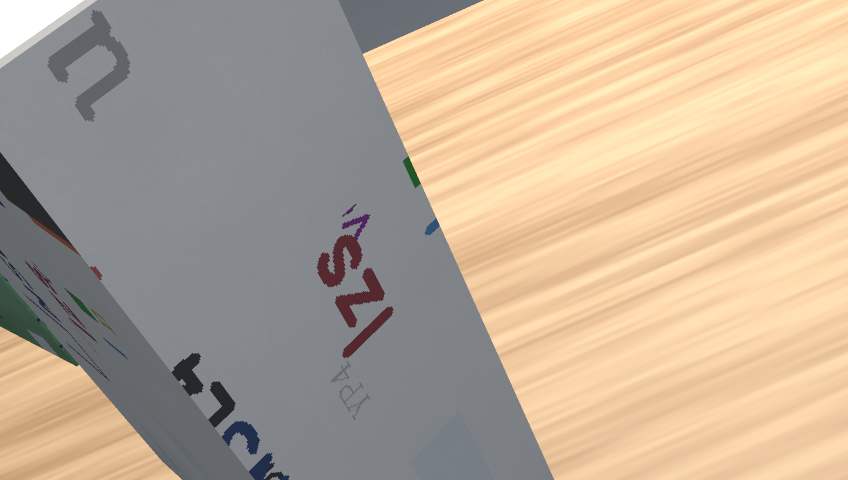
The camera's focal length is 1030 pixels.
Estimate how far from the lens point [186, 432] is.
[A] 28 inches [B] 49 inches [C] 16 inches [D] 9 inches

[D] 9 inches

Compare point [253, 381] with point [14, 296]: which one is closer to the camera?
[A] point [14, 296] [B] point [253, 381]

[B] point [253, 381]

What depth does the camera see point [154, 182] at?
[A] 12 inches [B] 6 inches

[B] 6 inches

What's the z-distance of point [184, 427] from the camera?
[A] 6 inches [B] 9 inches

[B] 9 inches

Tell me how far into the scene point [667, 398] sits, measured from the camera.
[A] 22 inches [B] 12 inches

[B] 12 inches

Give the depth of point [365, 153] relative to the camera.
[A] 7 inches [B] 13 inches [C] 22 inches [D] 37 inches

[A] 7 inches

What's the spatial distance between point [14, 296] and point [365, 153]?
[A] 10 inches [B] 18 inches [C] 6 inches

[A] 10 inches

